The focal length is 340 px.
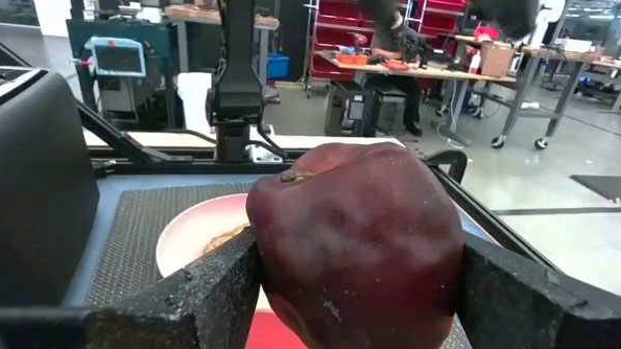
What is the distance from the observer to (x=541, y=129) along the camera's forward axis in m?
3.879

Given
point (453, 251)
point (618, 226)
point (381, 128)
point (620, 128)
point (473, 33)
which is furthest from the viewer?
point (620, 128)

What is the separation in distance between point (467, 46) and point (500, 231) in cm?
330.4

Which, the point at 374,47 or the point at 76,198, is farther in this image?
the point at 374,47

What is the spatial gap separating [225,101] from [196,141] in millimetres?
166

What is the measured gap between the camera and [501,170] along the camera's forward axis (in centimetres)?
274.9

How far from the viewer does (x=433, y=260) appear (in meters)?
0.085

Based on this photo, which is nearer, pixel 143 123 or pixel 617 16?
pixel 143 123

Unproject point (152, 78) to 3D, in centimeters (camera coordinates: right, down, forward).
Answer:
(-109.0, -66.0, 234.5)

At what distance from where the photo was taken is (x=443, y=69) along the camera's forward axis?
294.8 cm

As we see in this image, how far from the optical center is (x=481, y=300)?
79 millimetres

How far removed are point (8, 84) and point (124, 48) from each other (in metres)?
2.144

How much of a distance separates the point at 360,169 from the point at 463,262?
0.036 meters

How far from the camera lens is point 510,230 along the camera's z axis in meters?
0.456

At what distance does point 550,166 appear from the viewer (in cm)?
292.9

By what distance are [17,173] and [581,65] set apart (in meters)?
4.130

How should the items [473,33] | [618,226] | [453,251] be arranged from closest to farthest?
[453,251]
[618,226]
[473,33]

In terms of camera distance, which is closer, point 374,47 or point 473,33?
point 374,47

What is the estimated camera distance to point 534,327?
2.43 inches

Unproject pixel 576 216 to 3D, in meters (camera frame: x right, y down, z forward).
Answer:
(1.782, 0.283, 2.188)

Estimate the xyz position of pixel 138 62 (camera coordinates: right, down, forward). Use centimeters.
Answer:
(-109.6, -71.4, 215.8)

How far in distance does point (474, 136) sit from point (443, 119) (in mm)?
457

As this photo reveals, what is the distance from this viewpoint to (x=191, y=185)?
505 millimetres
